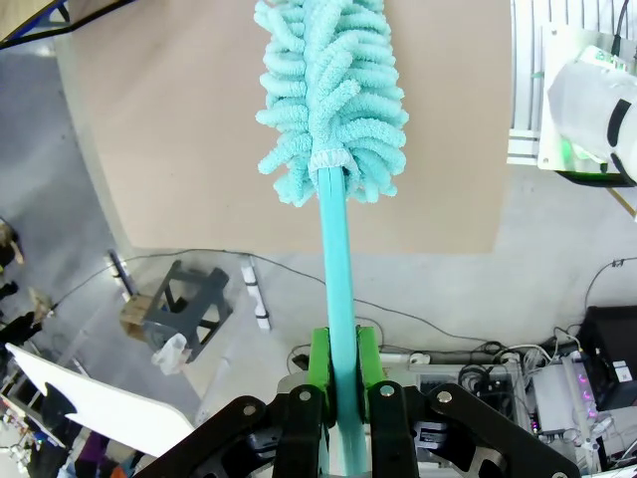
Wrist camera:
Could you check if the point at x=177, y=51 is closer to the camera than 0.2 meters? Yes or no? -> No
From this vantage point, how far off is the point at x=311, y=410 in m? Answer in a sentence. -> Relative to the camera, the point at x=311, y=410 sits at a depth of 0.098 meters.
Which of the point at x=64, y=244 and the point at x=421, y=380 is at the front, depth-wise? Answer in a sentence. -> Comparing the point at x=64, y=244 with the point at x=421, y=380, the nearer to the camera is the point at x=421, y=380.
